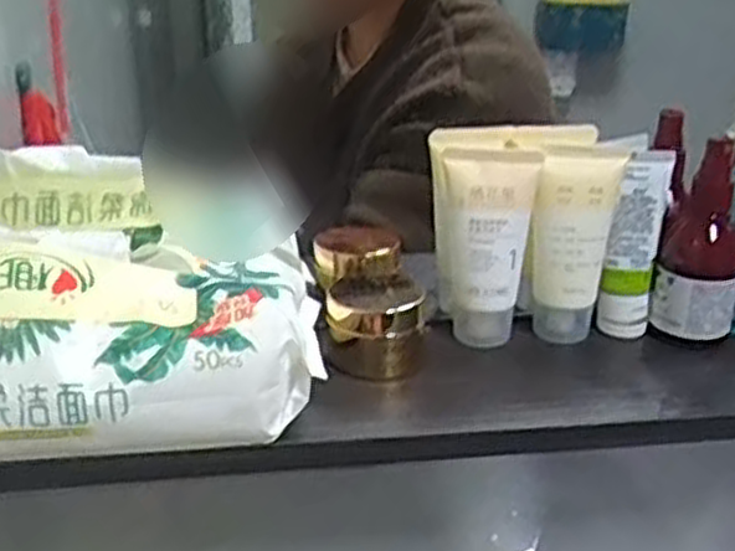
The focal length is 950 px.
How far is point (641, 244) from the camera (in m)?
0.519
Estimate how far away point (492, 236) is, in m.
0.496
